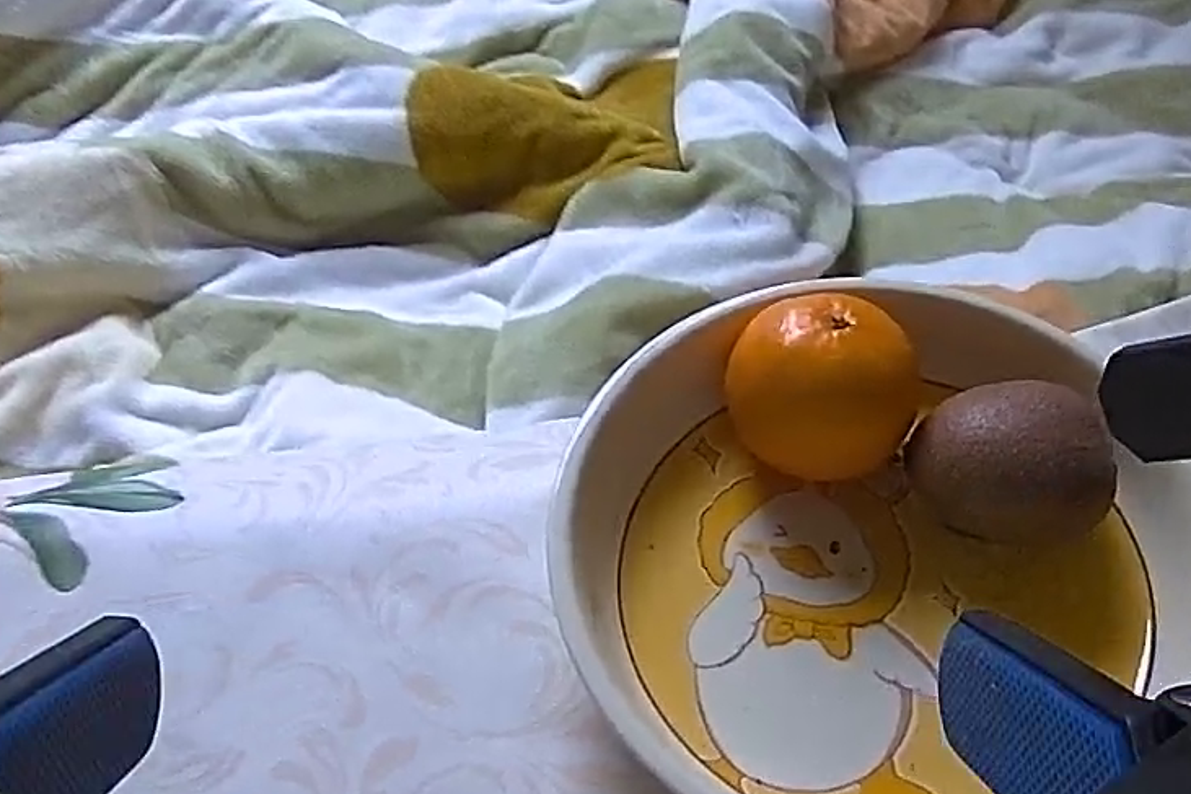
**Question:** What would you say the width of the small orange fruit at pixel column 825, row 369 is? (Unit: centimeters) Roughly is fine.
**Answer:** 6cm

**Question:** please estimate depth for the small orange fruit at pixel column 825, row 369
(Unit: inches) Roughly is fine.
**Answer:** 13in

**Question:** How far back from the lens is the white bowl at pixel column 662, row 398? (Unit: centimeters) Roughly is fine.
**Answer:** 36cm

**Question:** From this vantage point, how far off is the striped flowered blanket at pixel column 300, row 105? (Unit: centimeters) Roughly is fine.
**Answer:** 73cm

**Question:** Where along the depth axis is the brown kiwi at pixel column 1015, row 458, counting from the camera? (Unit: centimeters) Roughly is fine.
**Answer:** 32cm

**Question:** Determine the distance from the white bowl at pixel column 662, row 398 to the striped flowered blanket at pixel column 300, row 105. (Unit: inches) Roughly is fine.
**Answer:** 18in

